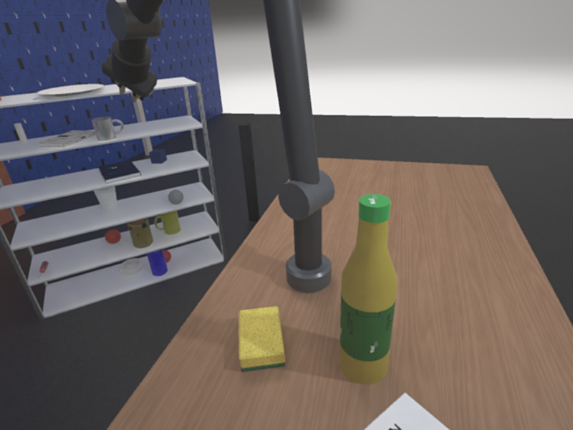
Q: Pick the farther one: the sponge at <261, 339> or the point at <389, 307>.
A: The sponge at <261, 339>.
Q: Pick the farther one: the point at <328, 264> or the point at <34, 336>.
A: The point at <34, 336>.
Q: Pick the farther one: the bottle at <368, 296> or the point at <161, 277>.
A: The point at <161, 277>.
